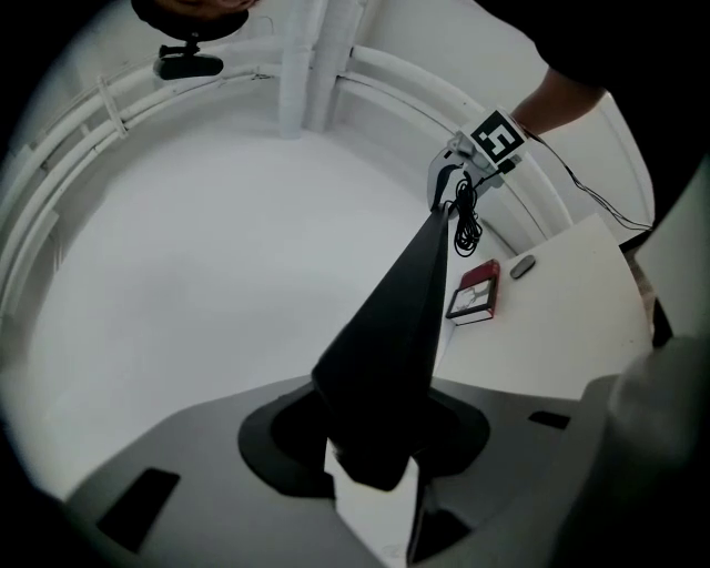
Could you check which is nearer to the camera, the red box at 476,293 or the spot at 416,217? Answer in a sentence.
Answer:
Of the red box at 476,293 and the spot at 416,217, nearest the camera position is the red box at 476,293.
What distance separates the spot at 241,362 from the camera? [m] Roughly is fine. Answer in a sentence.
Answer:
The spot at 241,362 has a depth from the camera of 0.38 m.
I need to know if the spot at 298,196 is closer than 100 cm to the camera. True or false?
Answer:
True.
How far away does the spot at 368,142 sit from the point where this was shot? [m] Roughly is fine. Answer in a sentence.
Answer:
From where the picture was taken, the spot at 368,142 is about 0.90 m away.
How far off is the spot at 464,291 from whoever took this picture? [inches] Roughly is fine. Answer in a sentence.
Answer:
The distance between the lens and the spot at 464,291 is 25 in.
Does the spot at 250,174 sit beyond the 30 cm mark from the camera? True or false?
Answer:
True.
